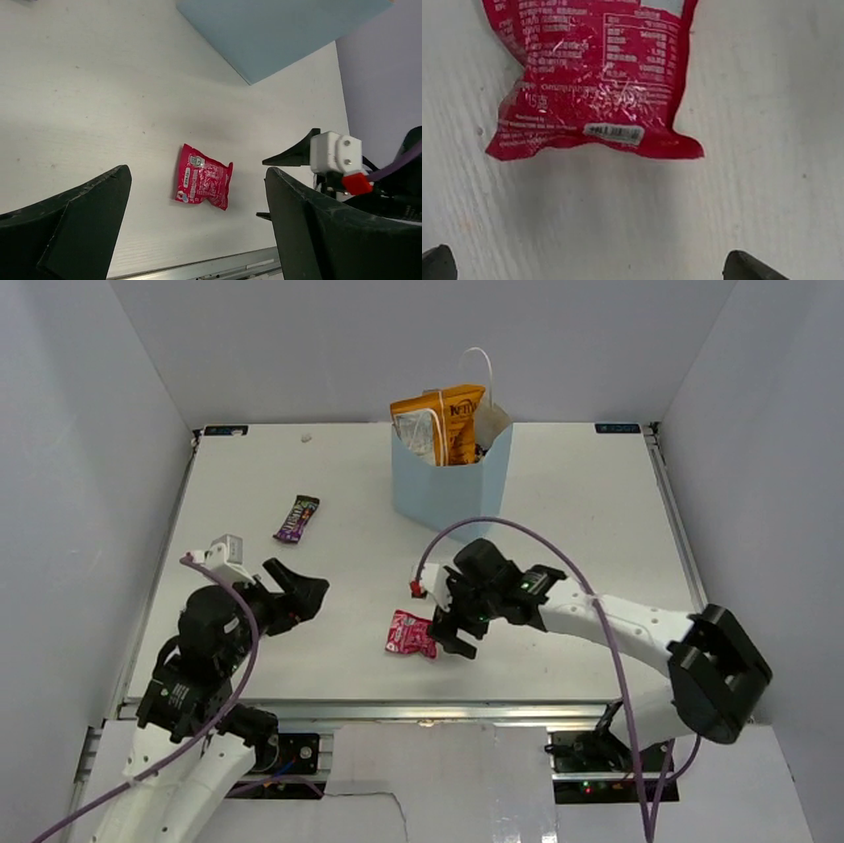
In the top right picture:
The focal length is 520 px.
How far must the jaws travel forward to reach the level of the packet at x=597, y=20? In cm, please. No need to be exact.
Approximately 8 centimetres.
